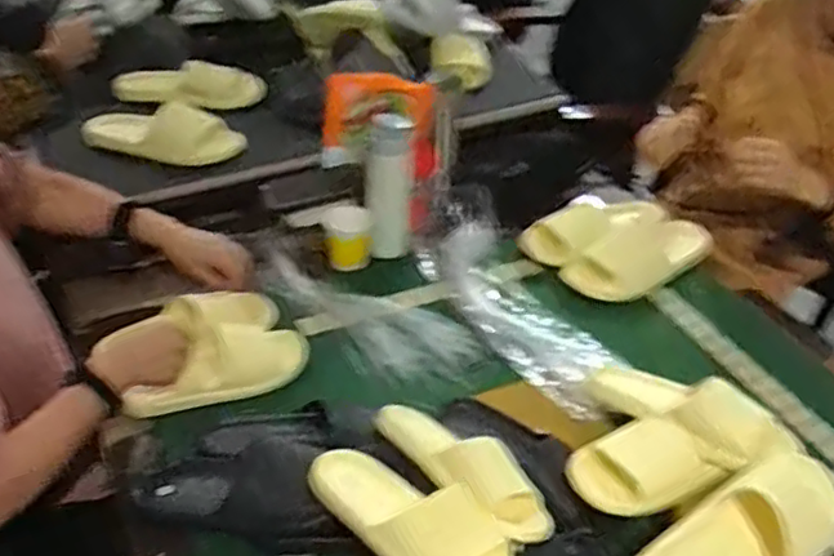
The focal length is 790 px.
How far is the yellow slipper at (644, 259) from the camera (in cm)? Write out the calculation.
Edge pixels: (578, 293), (689, 222)
Physical span across the line of sight ~ 20.5 cm
Apparent span = sqrt((689 - 578)**2 + (293 - 222)**2) = 132 px
Depth = focal length * physical span / apparent span = 790 * 20.5 / 132 = 122.7 cm
